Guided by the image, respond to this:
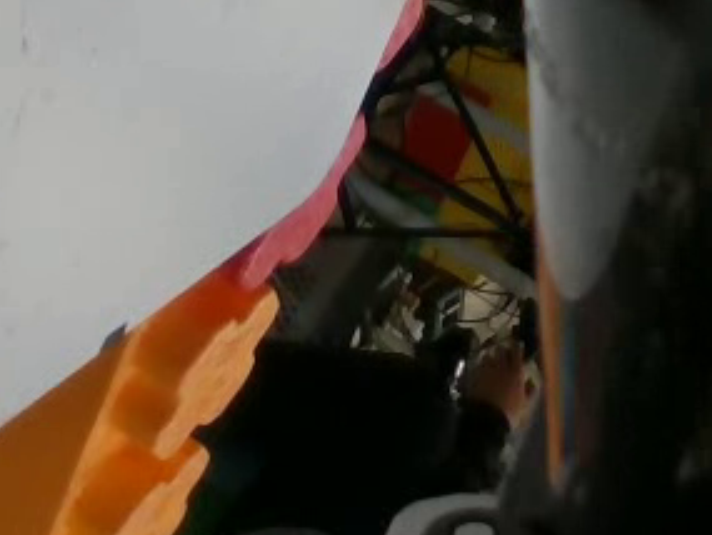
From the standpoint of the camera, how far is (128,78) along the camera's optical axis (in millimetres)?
484

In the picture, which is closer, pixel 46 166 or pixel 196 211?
pixel 46 166

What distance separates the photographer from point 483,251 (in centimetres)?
258.7

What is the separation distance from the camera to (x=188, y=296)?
891mm

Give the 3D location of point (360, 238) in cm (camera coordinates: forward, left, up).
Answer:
(258.0, -0.8, 4.9)

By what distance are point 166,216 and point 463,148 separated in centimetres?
199.4

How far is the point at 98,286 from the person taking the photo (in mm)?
565

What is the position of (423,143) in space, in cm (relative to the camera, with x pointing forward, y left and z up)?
(256.7, -11.4, 21.1)

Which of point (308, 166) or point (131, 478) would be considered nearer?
point (308, 166)

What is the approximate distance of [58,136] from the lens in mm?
464

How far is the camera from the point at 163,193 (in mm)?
567

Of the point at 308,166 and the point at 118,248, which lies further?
the point at 308,166

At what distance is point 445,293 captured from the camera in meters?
2.776

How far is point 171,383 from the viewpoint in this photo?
0.941 m

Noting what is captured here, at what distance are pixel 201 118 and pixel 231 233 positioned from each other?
0.116 meters

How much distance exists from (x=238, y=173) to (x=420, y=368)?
4.912 ft

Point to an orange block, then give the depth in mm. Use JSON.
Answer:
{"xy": [163, 451], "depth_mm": 998}

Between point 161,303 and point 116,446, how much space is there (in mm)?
386
